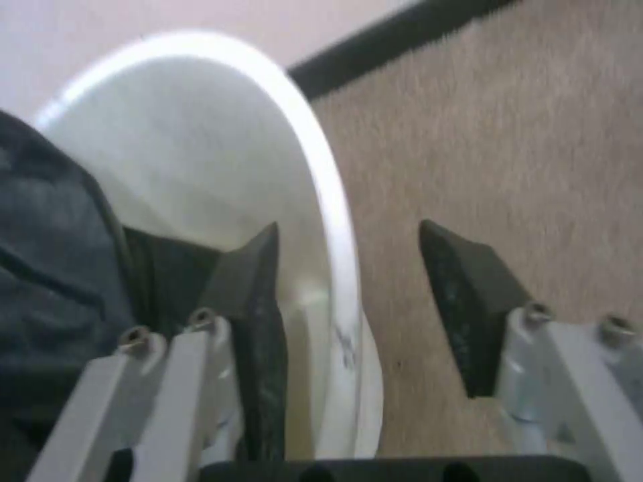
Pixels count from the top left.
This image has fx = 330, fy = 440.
Operator: So how far away from us is the surface at (142, 33) in this picture? [inches]
Robot: 15.7 in
